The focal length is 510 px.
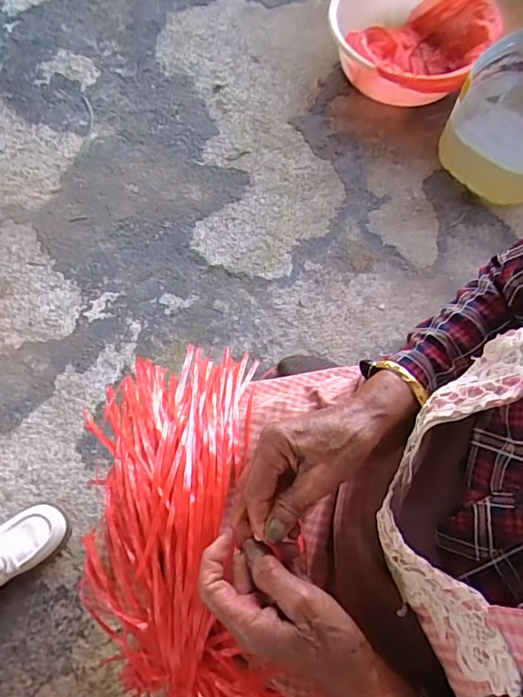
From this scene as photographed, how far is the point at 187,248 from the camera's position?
998mm

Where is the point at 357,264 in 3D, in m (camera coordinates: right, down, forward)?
(0.187, -0.166, 0.995)

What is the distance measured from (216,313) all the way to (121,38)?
749 millimetres

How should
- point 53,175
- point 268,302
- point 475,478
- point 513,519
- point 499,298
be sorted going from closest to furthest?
point 513,519 → point 475,478 → point 499,298 → point 268,302 → point 53,175

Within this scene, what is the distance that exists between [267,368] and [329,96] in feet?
2.188

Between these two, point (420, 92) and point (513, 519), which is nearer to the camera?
point (513, 519)

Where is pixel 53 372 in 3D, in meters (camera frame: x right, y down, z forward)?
(-0.379, 0.043, 0.913)

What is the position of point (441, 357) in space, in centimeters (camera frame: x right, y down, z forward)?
(14.9, 0.8, 42.4)

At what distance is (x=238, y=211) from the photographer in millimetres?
1038

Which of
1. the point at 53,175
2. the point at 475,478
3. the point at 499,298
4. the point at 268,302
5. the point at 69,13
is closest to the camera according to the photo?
the point at 475,478

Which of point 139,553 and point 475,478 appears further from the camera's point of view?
point 139,553

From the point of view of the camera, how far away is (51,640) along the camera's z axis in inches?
29.70

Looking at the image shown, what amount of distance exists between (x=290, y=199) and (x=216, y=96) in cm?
33.2

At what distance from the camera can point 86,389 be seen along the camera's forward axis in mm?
902

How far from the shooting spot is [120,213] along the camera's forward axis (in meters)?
1.024

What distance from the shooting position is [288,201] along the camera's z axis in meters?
1.042

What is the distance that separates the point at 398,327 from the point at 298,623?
26.72 inches

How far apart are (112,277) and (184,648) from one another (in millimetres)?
707

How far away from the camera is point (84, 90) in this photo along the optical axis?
1138 mm

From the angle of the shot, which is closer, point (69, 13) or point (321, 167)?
point (321, 167)

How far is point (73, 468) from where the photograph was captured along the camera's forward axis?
33.44 inches

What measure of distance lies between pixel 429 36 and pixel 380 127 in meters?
0.263

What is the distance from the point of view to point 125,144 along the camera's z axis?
107.1 centimetres
